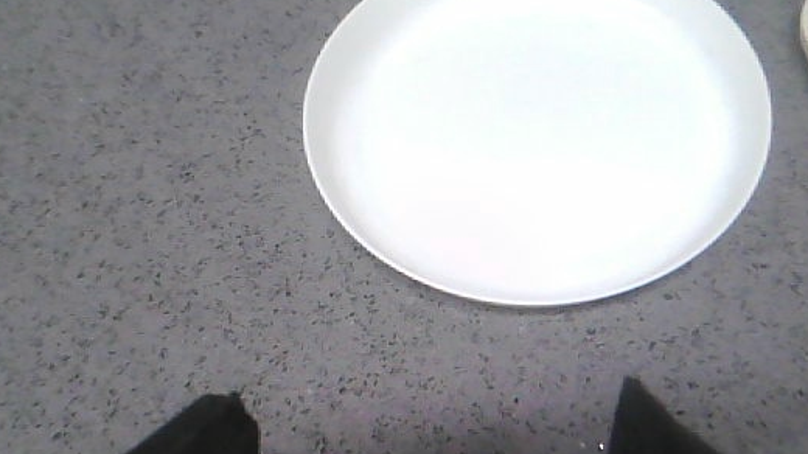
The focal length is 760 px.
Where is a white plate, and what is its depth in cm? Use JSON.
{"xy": [539, 118], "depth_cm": 32.8}
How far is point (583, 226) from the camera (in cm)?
30.0
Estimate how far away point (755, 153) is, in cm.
28.8
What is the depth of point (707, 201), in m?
0.293
